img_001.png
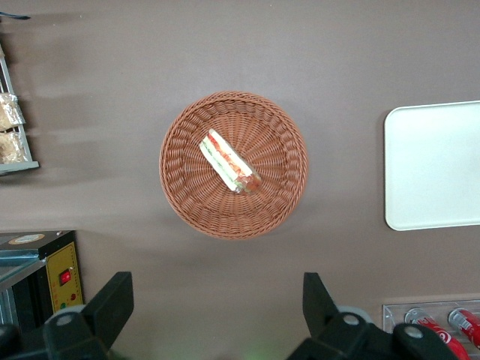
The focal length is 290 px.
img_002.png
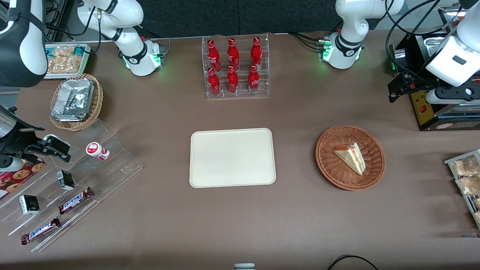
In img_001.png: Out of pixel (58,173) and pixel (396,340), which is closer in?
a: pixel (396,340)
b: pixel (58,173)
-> a
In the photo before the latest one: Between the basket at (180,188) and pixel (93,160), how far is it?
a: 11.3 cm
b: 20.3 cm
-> b
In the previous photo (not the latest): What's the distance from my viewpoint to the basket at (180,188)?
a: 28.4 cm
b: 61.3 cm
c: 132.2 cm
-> b
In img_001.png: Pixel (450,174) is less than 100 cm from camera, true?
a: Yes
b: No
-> a
